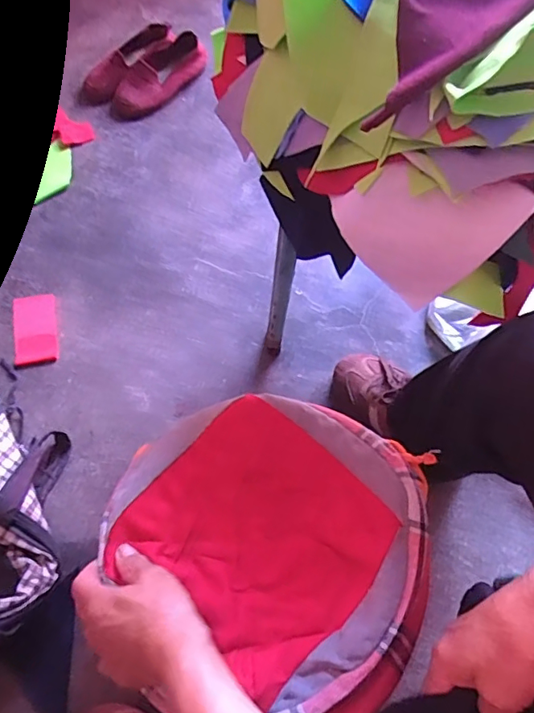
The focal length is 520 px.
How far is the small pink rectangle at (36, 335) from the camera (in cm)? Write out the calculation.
Opposite edges: (34, 295), (36, 365)
Real size ≈ 11.2 cm
Apparent size = √((36 − 34)² + (365 − 295)²) = 70 px
Depth = focal length × real size ÷ apparent size = 520 × 11.2 ÷ 70 = 83.2 cm
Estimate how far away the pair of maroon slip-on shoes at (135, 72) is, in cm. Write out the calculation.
Opposite edges: (92, 105), (191, 31)
Real size ≈ 24.6 cm
Apparent size = √((191 − 92)² + (105 − 31)²) = 124 px
Depth = focal length × real size ÷ apparent size = 520 × 24.6 ÷ 124 = 103.2 cm
